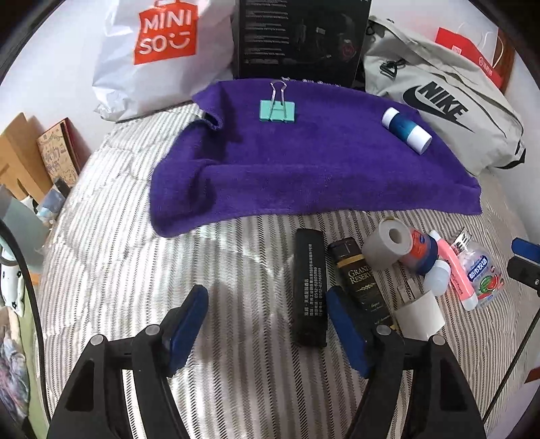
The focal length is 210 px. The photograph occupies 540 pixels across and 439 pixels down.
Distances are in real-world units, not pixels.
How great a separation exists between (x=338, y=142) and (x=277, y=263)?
0.160 m

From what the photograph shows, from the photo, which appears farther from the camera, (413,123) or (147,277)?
(413,123)

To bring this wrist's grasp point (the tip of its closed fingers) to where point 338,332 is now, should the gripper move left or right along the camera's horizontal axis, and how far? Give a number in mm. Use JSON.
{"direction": "right", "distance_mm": 36}

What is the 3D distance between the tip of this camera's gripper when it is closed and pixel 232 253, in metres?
0.034

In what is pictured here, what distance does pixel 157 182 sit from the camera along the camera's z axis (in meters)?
0.116

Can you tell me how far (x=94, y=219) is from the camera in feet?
0.499

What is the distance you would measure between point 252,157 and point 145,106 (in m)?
0.214

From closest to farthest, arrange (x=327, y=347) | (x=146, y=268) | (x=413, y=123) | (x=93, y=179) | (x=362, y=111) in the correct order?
(x=327, y=347)
(x=146, y=268)
(x=93, y=179)
(x=413, y=123)
(x=362, y=111)

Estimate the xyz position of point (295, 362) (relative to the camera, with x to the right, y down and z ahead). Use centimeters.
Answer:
(1.7, 7.6, 10.6)

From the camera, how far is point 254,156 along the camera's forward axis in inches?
7.31

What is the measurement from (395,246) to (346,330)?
0.228 feet

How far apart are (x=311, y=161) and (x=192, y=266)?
0.141 metres

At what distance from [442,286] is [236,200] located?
173 millimetres

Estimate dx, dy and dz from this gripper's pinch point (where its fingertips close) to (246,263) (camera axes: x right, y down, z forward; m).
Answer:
(-0.014, -0.015, 0.008)

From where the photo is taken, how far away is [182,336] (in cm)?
7.4

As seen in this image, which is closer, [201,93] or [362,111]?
[201,93]

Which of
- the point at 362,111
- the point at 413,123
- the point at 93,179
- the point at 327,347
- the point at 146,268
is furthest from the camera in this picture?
the point at 362,111

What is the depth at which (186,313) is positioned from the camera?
0.279ft

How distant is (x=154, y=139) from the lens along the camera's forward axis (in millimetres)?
213

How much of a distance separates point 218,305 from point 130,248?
0.086 metres

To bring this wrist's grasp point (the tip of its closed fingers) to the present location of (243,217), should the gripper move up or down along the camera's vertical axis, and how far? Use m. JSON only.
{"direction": "up", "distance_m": 0.047}

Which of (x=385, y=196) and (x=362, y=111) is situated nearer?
(x=385, y=196)

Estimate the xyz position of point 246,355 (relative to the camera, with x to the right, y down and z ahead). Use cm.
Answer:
(-1.2, 7.1, 10.8)

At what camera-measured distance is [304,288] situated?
0.121 m

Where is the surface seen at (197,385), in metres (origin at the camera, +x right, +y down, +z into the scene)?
(-0.042, 0.090, 0.095)

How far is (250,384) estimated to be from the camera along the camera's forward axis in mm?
98

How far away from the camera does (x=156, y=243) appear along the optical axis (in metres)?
0.142
